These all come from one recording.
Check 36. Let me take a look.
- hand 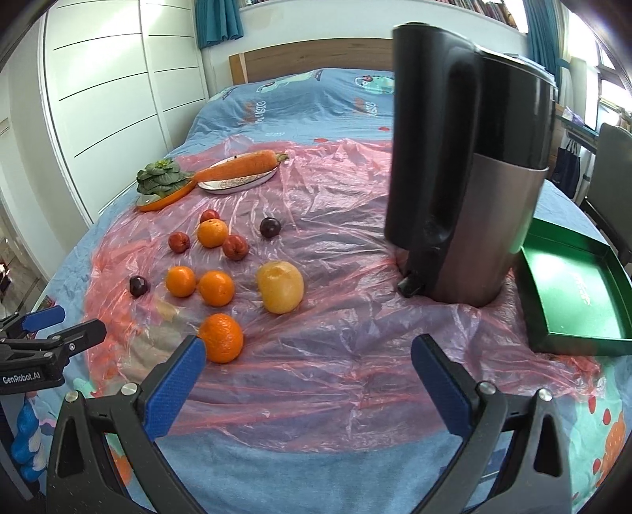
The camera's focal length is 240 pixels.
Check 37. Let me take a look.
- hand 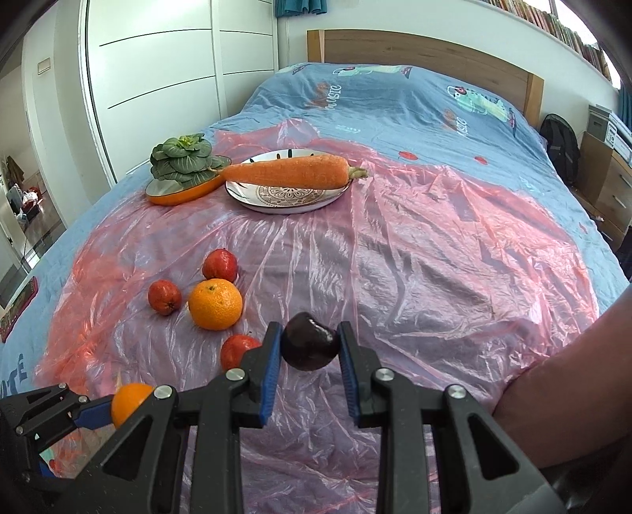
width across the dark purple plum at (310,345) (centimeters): 3
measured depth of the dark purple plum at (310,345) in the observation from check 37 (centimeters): 10
